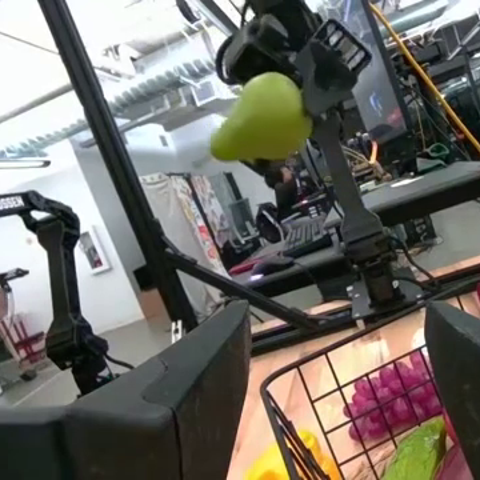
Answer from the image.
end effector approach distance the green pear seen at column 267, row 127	12.5 inches
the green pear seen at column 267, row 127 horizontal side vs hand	Left
